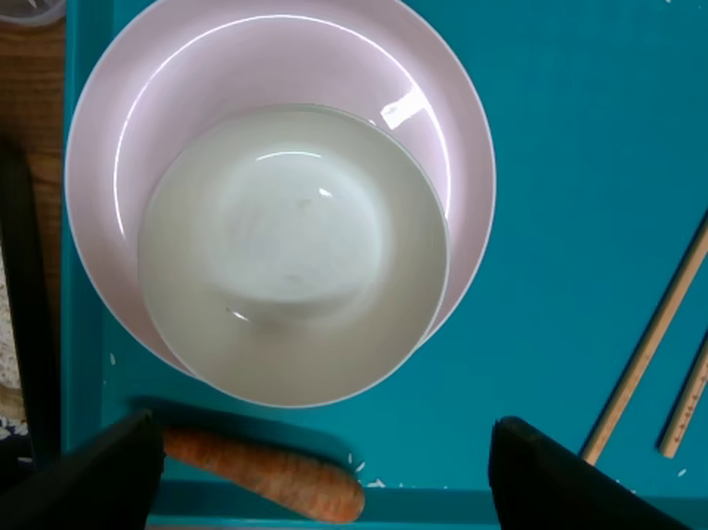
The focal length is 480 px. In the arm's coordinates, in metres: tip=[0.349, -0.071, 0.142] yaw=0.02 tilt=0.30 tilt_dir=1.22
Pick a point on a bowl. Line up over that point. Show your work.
Bowl: pixel (291, 244)
Going straight down, the gripper lands at: (293, 284)
Gap right in the image ≈ -0.001 m
Gap up in the image ≈ 0.020 m
Image right, in the arm's axes = (cos(yaw), sin(yaw)) = (cos(0.02), sin(0.02)) = (1.000, 0.020)
Image up, in the arm's axes = (-sin(yaw), cos(yaw)) = (-0.020, 1.000)
Move = gap right × image right + gap up × image up = -0.001 × (1.000, 0.020) + 0.020 × (-0.020, 1.000) = (-0.001, 0.020) m
New position = tip + move = (0.349, -0.071) + (-0.001, 0.020) = (0.348, -0.051) m
Length of the move = √((-0.001)² + 0.020²) = 0.02002 m
Lined up already (within 0.02 m)? 0.02002 ≥ 0.02, so no
